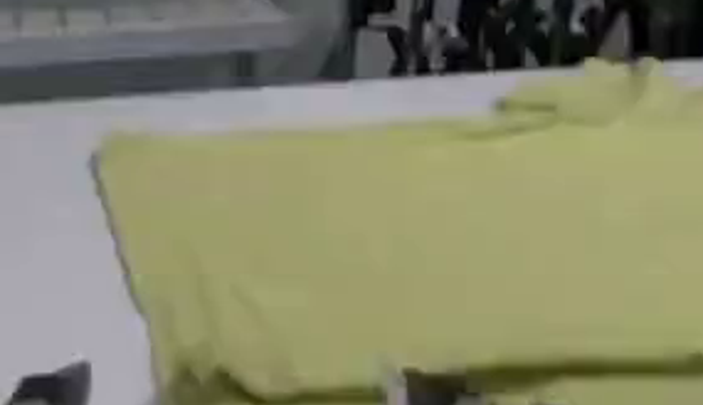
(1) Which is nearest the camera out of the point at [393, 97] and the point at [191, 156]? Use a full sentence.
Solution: Depth-wise, of the point at [393, 97] and the point at [191, 156], the nearer is the point at [191, 156].
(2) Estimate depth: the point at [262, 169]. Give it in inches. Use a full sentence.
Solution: Along the camera's viewing axis, the point at [262, 169] is 18 inches out.
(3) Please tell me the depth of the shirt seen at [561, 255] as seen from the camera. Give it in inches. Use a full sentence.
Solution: The image puts the shirt seen at [561, 255] at a depth of 15 inches.
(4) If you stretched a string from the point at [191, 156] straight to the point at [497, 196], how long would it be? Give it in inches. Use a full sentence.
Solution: The estimated distance from the point at [497, 196] to the point at [191, 156] is 7 inches.
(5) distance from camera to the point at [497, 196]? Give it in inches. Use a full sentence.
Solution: In camera coordinates, the point at [497, 196] has a depth of 17 inches.
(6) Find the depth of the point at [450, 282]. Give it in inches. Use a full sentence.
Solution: The distance from the camera to the point at [450, 282] comes out to 14 inches.
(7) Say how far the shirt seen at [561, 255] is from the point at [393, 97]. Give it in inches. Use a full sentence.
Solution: A string stretched from the shirt seen at [561, 255] to the point at [393, 97] would measure 9 inches.
